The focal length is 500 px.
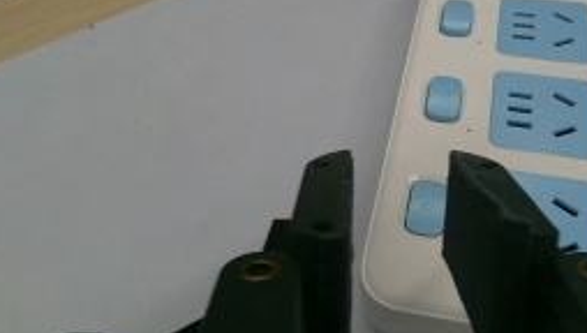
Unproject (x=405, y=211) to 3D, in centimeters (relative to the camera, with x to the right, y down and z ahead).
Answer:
(3.3, 1.3, 14.4)

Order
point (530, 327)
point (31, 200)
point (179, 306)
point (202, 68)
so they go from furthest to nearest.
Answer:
1. point (202, 68)
2. point (31, 200)
3. point (179, 306)
4. point (530, 327)

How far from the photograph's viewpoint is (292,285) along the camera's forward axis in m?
0.07

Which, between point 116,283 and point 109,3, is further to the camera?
point 109,3

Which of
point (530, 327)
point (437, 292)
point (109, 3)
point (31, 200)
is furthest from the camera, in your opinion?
point (109, 3)

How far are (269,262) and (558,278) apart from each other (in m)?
0.04

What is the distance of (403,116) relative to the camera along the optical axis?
164 mm

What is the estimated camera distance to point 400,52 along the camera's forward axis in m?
0.22

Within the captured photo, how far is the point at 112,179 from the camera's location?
0.672ft

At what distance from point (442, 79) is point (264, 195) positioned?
3.02 inches

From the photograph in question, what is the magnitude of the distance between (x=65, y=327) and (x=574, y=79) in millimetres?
188

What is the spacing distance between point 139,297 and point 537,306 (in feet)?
0.45

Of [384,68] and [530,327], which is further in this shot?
[384,68]

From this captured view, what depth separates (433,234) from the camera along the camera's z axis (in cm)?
13.8

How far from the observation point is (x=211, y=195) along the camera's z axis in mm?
193

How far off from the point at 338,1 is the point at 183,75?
8.2 centimetres

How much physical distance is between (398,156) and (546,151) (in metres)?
0.05

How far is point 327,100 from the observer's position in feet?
0.69

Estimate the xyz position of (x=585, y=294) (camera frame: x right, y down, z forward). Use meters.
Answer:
(0.039, 0.017, 0.062)

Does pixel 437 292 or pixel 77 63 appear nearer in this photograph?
pixel 437 292

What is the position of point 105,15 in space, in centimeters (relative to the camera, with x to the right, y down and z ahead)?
(-10.1, -8.2, 29.2)

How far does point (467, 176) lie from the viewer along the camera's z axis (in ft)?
0.29

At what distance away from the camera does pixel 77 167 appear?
0.691ft
